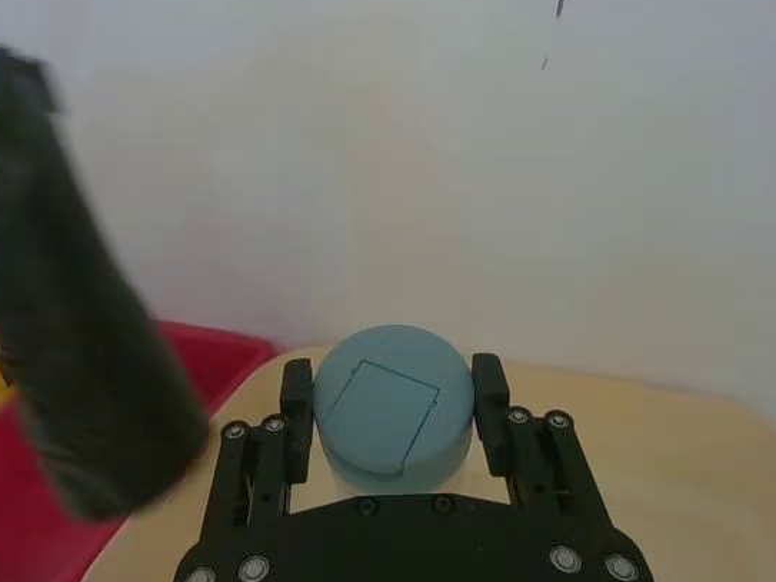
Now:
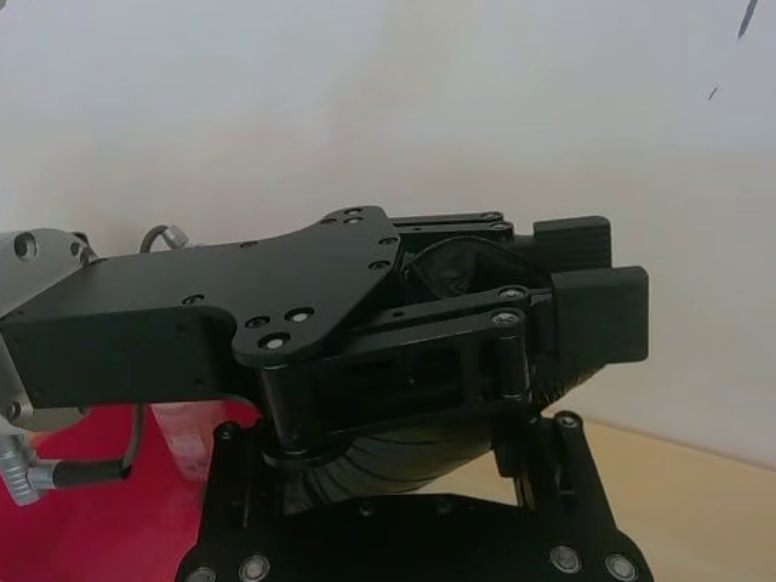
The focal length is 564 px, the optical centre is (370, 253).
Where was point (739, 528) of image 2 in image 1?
[604, 436]
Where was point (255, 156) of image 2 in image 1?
[163, 150]
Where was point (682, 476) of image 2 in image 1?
[556, 399]
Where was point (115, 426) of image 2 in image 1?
hidden
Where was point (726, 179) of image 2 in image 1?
[559, 137]
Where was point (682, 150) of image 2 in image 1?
[523, 116]
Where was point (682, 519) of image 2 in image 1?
hidden
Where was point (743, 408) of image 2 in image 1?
[597, 332]
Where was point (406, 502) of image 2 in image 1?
on the gripper
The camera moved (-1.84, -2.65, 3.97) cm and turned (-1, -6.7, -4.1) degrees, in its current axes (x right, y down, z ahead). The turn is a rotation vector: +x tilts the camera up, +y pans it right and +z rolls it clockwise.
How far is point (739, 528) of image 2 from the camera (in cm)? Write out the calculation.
Match in image 1: (604, 436)
Lens distortion: small
Corrected for the turn = (604, 436) rotated by (1, 6.7, 4.1) degrees = (669, 455)
Shift in y = 455 - 528 = -73 px
Pixels from centre = 455 - 253 = 202 px
Depth = (focal length · move down - pixels from centre · move ahead) / shift = (564 · (-2.65) - 202 · 3.97) / (-73) = (-1494.6 - 801.94) / (-73) = -2296.54 / (-73) = 31.5 cm
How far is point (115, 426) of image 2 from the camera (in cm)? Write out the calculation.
Match in image 1: hidden, so can't triangulate
Estimated depth ≈ 44.5 cm
